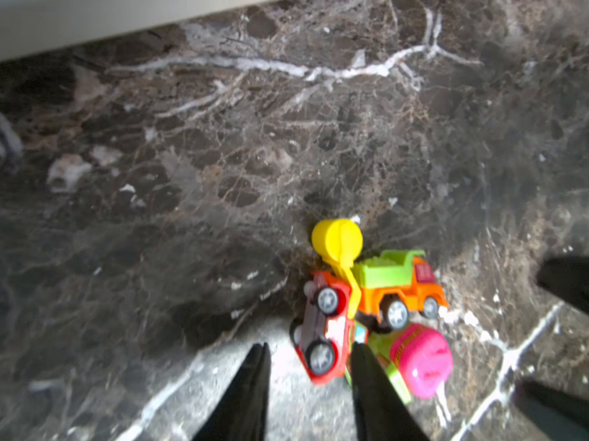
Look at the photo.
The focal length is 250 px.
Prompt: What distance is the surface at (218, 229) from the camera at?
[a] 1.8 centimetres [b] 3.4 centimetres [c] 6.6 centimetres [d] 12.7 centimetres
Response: [d] 12.7 centimetres

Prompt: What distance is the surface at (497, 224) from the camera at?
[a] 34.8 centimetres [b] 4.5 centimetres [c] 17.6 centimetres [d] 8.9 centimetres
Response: [c] 17.6 centimetres

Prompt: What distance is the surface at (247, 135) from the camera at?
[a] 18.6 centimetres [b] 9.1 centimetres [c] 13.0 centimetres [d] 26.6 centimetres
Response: [c] 13.0 centimetres

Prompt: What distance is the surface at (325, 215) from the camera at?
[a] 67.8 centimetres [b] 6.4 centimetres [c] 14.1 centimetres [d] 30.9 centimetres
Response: [c] 14.1 centimetres

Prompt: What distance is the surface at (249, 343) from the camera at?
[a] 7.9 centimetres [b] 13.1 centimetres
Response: [b] 13.1 centimetres

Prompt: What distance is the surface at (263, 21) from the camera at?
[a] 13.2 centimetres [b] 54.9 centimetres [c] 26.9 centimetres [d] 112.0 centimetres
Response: [a] 13.2 centimetres

